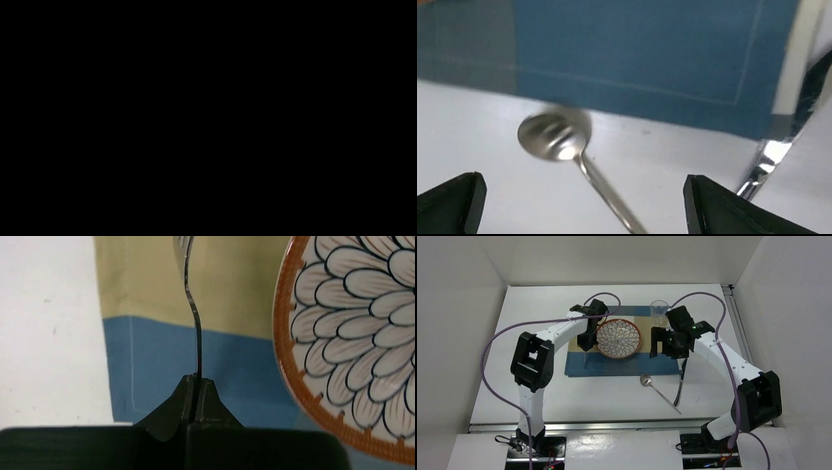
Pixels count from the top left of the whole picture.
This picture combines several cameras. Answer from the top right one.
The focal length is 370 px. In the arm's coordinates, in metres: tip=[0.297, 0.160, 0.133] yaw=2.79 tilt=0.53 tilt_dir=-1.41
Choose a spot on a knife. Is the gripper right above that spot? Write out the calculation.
Knife: at (800, 109)
Going straight down, the gripper lands at: (637, 96)
Offset right in the picture ≈ 0.102 m
Offset up in the picture ≈ 0.000 m
Picture right, in the arm's axes = (cos(yaw), sin(yaw)) = (cos(2.79), sin(2.79)) = (-0.939, 0.344)
Picture up, in the arm's axes = (-sin(yaw), cos(yaw)) = (-0.344, -0.939)
Move = offset right * picture right + offset up * picture up = 0.102 * (-0.939, 0.344) + 0.000 * (-0.344, -0.939) = (-0.096, 0.035) m
Target = tip + move = (0.297, 0.160) + (-0.096, 0.035) = (0.201, 0.195) m
Distance to move = sqrt((-0.096)^2 + 0.035^2) = 0.102 m
Lined up (within 0.02 m)? 0.102 >= 0.02, so no
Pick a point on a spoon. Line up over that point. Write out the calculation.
Spoon: at (570, 142)
Going straight down, the gripper lands at: (637, 96)
Offset right in the picture ≈ -0.048 m
Offset up in the picture ≈ -0.039 m
Picture right, in the arm's axes = (cos(yaw), sin(yaw)) = (cos(2.79), sin(2.79)) = (-0.939, 0.344)
Picture up, in the arm's axes = (-sin(yaw), cos(yaw)) = (-0.344, -0.939)
Move = offset right * picture right + offset up * picture up = -0.048 * (-0.939, 0.344) + (-0.039) * (-0.344, -0.939) = (0.058, 0.020) m
Target = tip + move = (0.297, 0.160) + (0.058, 0.020) = (0.355, 0.180) m
Distance to move = sqrt(0.058^2 + 0.020^2) = 0.061 m
Lined up to begin with (within 0.02 m)? 0.061 >= 0.02, so no
